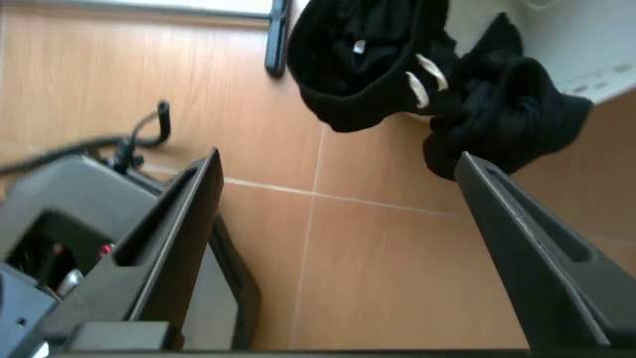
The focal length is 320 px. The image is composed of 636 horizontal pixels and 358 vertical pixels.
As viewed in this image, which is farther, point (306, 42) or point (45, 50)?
point (45, 50)

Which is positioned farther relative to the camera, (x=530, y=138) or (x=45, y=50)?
(x=45, y=50)

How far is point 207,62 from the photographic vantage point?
715 millimetres

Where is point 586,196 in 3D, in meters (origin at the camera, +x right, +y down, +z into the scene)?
(0.621, 0.038, 0.733)

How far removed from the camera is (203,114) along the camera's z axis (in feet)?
2.355

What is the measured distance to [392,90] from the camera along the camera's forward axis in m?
0.363

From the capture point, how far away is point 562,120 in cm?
37.9

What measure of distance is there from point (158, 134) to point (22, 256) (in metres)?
0.329

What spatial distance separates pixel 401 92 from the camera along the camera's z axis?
1.205ft

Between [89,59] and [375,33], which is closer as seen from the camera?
[375,33]

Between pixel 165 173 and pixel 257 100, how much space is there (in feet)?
0.857

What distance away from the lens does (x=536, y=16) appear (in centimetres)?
67.1

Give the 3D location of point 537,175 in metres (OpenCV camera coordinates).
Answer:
(0.511, -0.010, 0.740)

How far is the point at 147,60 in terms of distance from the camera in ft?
2.364

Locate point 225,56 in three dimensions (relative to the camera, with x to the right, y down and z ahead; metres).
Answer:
(-0.200, -0.274, 0.713)

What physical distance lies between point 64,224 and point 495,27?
0.878m

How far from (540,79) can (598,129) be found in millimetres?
519

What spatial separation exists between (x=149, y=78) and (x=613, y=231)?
1.103 m

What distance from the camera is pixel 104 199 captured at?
45.9 cm

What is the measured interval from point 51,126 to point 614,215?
4.243 ft

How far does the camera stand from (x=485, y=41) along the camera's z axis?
0.693m
